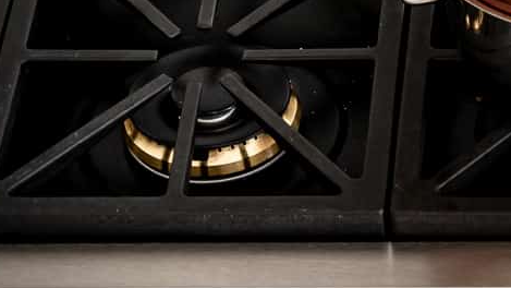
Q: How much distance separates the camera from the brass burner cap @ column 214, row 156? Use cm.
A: 172.2
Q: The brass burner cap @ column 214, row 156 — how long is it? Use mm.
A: 113
